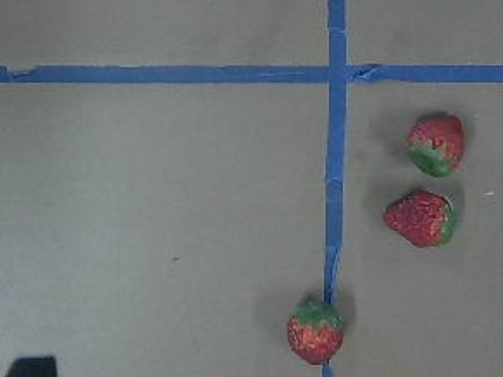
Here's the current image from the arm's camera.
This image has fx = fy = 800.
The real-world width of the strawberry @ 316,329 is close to 3.1 centimeters.
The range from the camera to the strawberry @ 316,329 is 44.2 centimeters.
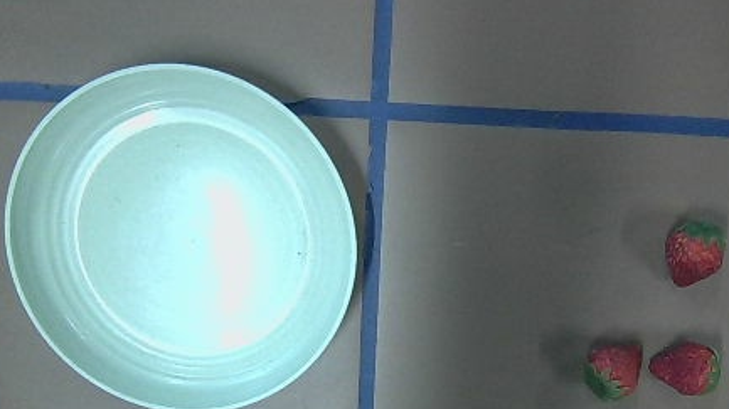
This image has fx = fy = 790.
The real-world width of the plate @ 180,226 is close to 19.4 centimeters.
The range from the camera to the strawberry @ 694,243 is 42.8 centimeters.
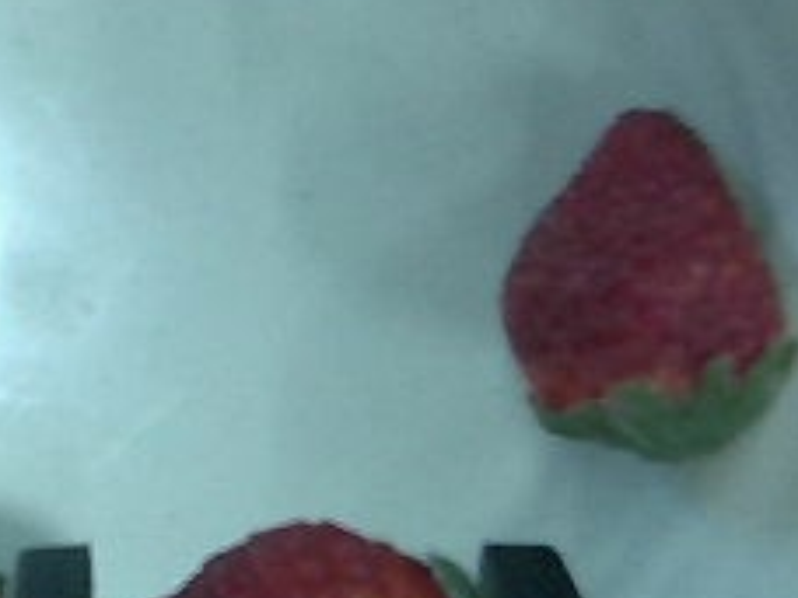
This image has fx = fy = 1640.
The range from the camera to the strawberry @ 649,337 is 17.5 centimeters.
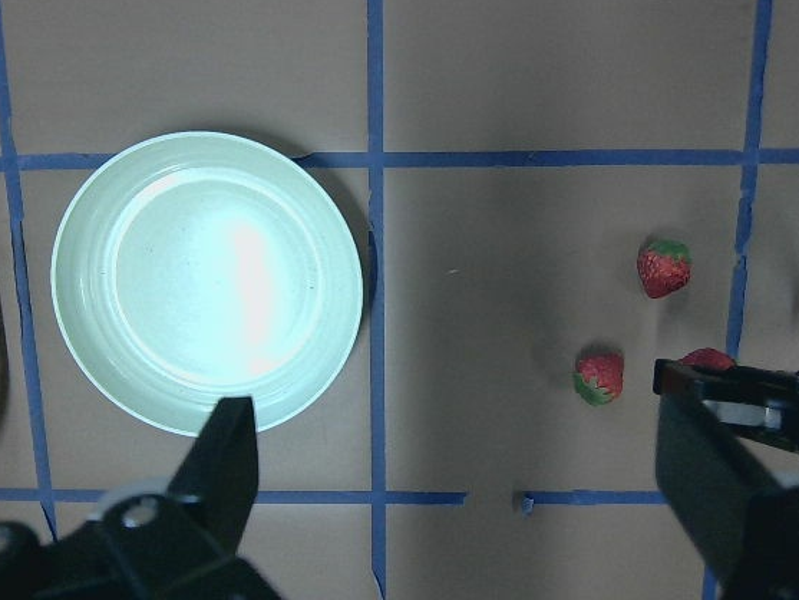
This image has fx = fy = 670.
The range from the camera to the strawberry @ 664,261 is 40.8 centimeters.
